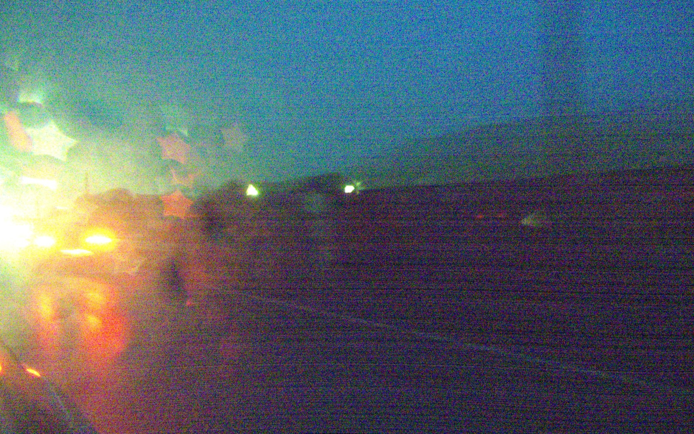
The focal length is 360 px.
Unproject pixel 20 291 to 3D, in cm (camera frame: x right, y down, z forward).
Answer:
(-740, 170, 832)

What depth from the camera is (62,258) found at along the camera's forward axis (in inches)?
365

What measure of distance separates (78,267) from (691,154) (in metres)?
12.5

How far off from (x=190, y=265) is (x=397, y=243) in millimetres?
7599

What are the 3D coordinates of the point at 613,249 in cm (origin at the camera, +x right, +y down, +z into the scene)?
(392, 47, 520)

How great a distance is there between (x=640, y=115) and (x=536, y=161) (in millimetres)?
1385

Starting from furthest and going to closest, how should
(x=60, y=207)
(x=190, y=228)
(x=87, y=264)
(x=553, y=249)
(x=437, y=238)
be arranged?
(x=60, y=207) → (x=190, y=228) → (x=87, y=264) → (x=437, y=238) → (x=553, y=249)

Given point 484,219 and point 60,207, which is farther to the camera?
point 60,207

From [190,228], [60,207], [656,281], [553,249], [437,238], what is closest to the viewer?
[656,281]

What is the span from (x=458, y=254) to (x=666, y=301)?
10.1 feet

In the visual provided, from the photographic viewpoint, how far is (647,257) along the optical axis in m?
4.95

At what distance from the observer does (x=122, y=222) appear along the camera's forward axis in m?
17.8

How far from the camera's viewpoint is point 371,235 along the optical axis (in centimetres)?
811

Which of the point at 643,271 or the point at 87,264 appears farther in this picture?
the point at 87,264

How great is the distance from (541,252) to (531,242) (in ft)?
0.66

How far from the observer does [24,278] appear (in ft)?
33.3

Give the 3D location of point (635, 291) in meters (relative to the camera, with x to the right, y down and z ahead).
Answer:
(3.52, 0.88, 4.31)

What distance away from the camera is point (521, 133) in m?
5.94

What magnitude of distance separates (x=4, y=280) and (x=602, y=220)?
13938mm

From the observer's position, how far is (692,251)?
467 centimetres

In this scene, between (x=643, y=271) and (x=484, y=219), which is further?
(x=484, y=219)

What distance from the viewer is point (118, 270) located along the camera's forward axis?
10.3 meters

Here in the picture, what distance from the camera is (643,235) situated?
16.4 ft
